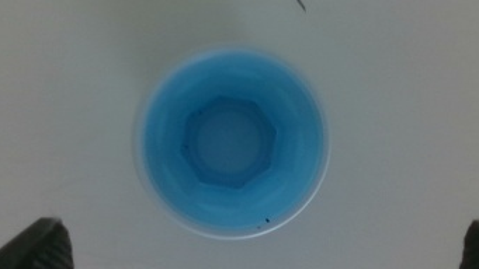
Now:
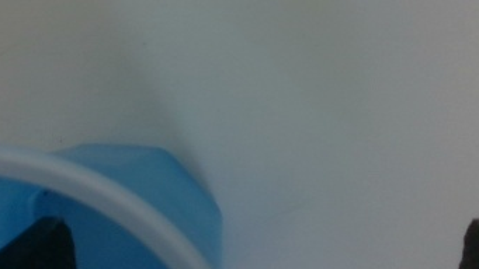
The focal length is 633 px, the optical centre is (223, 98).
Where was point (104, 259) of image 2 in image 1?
[218, 156]
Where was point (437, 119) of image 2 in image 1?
[387, 108]
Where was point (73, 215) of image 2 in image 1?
[206, 132]
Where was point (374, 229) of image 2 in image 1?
[352, 157]
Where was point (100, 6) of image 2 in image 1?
[234, 33]
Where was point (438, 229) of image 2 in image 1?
[383, 160]
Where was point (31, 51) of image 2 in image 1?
[197, 49]
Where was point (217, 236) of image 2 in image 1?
[276, 151]
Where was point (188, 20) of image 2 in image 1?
[276, 45]
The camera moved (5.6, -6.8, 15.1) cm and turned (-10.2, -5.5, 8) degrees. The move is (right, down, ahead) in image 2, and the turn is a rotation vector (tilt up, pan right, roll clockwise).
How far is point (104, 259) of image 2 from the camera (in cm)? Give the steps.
Same point in image 1: (218, 156)
Lens distortion: small
Corrected for the turn = (218, 156) rotated by (10.2, 5.5, -8) degrees = (279, 39)
Disparity in y = 39 − 259 = -220 px
Pixels from centre = 39 − 98 = -59 px
Depth = (focal length × move down − pixels from centre × move ahead) / disparity = (633 × (-6.8) − (-59) × 15.1) / (-220) = (-4304.4 − (-890.9)) / (-220) = -3413.5 / (-220) = 15.5 cm
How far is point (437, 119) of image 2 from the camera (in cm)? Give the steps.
Same point in image 1: (387, 108)
Lens distortion: small
Corrected for the turn = (387, 108) rotated by (10.2, 5.5, -8) degrees = (449, -35)
Disparity in y = -35 − 119 = -154 px
Pixels from centre = -35 − 98 = -133 px
Depth = (focal length × move down − pixels from centre × move ahead) / disparity = (633 × (-6.8) − (-133) × 15.1) / (-154) = (-4304.4 − (-2008.3)) / (-154) = -2296.1 / (-154) = 14.9 cm
